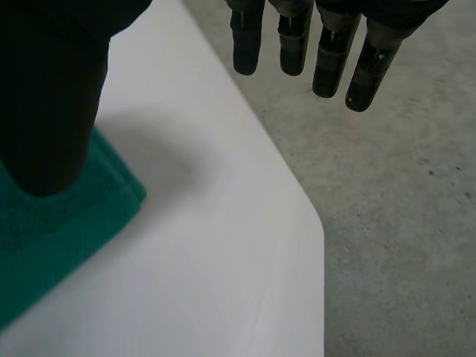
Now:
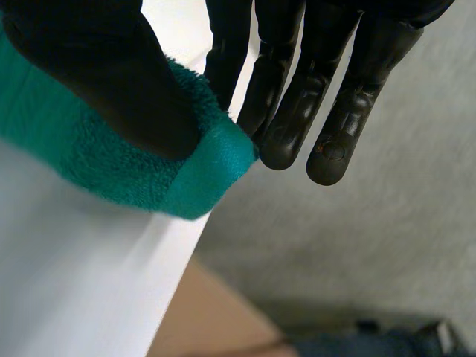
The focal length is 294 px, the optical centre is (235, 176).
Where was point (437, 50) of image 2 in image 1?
out of view
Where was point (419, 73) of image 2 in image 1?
out of view
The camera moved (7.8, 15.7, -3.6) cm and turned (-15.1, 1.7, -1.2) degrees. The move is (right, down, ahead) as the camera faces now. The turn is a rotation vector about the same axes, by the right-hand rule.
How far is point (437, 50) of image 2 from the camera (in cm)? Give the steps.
In image 1: out of view, so can't triangulate
Depth ≈ 53.7 cm
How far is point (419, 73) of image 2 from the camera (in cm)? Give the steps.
In image 1: out of view, so can't triangulate
Depth ≈ 56.5 cm
